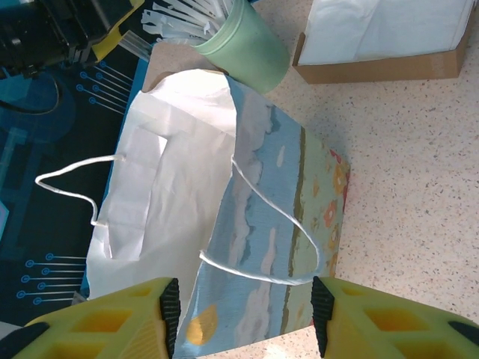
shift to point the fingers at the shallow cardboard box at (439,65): 23.0 centimetres right, then 4.5 centimetres up
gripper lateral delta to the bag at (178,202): 7.4 centimetres left
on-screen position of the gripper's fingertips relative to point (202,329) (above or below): above
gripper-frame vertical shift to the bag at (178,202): 9.7 centimetres down
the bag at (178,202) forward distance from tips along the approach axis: 22.4 centimetres
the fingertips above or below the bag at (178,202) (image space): below
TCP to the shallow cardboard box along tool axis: 29.7 centimetres
